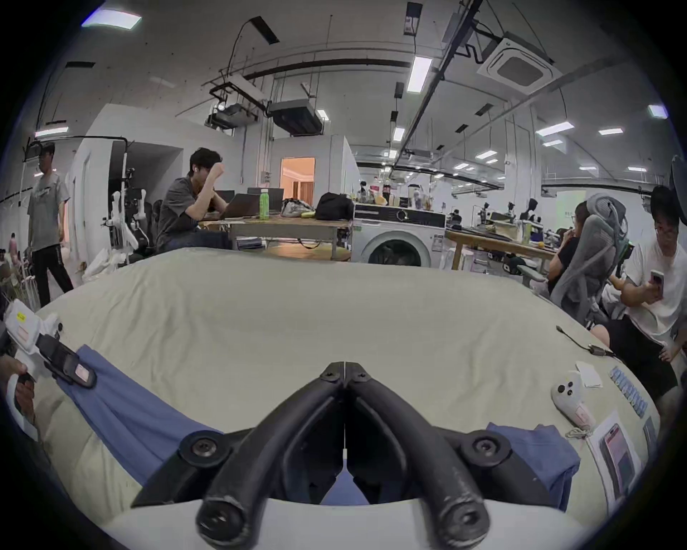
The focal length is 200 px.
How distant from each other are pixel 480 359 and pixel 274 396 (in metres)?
0.358

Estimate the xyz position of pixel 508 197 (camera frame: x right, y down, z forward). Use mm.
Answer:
(4901, -2320, 4435)

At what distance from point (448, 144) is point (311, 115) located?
221.19 inches

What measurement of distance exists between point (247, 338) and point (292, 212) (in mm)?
1101

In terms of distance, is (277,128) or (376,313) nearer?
(376,313)

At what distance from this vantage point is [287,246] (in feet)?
6.199

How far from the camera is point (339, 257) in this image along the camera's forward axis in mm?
1362

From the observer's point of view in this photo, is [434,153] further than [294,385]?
Yes

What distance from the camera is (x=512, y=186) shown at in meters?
4.229

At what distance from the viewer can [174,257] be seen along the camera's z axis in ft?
2.654

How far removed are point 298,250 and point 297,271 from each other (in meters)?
0.949

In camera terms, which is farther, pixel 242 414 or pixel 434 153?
pixel 434 153

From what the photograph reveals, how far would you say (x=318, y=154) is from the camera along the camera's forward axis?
5.362 metres

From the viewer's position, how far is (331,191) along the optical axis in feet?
18.872

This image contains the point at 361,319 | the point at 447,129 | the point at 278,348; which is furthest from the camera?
the point at 447,129

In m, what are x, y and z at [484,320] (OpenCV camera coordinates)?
(0.372, 0.119, 0.447)

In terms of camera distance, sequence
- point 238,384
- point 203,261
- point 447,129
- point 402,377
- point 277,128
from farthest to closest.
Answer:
point 447,129, point 277,128, point 203,261, point 402,377, point 238,384

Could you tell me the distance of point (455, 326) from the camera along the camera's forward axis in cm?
42.4

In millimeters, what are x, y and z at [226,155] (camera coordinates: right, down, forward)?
(-3288, -3371, 4452)

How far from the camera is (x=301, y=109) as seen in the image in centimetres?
376.6

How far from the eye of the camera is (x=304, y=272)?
757 millimetres

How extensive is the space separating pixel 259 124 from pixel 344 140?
8.535 ft

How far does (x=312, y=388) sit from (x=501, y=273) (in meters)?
4.238
